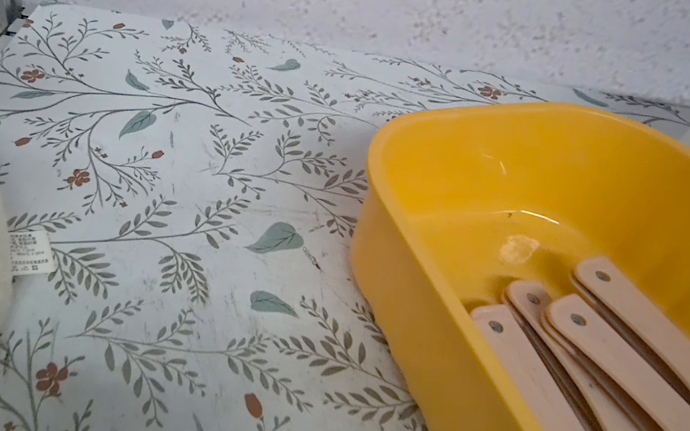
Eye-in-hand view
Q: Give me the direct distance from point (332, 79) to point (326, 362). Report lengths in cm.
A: 20.8 cm
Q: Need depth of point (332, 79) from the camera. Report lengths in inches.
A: 14.5 in
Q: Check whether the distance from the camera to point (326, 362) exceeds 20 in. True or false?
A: false
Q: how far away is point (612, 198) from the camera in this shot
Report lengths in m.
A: 0.314 m
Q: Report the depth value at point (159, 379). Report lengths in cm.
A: 19.6 cm
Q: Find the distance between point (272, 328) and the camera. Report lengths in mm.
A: 228 mm
